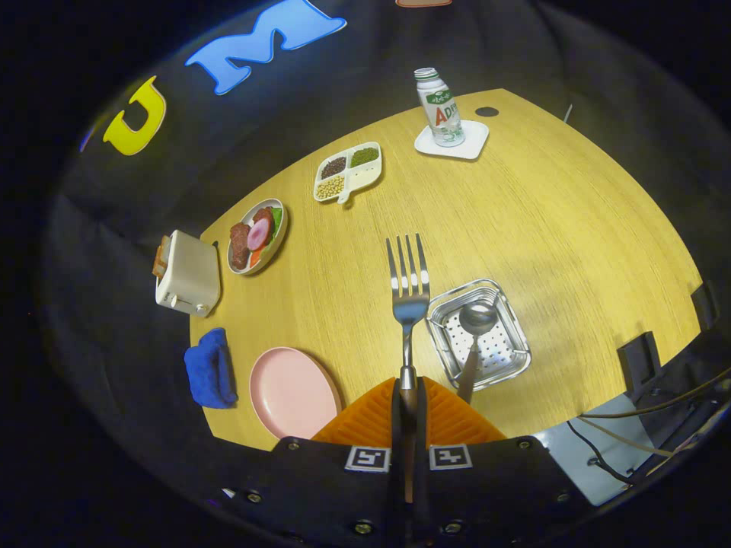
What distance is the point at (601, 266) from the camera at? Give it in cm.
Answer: 20.7 cm
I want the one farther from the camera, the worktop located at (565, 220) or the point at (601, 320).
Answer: the worktop located at (565, 220)
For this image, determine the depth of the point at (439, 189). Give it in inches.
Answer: 15.1 in
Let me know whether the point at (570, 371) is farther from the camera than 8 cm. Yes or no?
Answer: yes
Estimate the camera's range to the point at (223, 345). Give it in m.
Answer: 0.463 m
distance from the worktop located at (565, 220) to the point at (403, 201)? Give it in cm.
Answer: 26.3 cm
